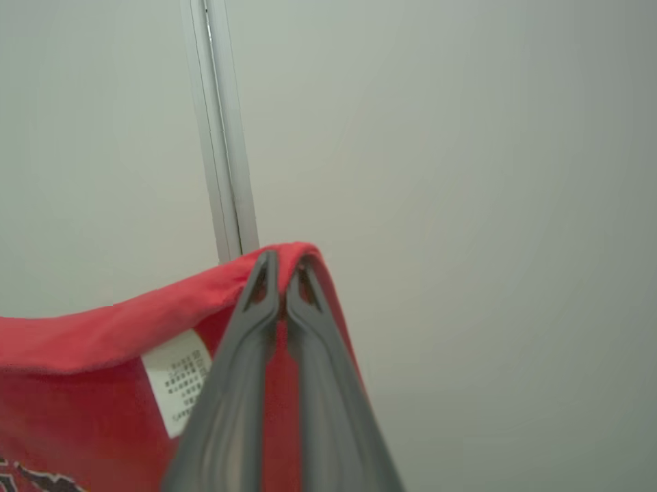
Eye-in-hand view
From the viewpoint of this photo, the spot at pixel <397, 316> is 540 millimeters away.
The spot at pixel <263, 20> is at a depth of 520 millimeters.
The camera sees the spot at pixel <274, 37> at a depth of 522 millimeters.
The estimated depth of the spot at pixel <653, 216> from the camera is 508 millimeters.
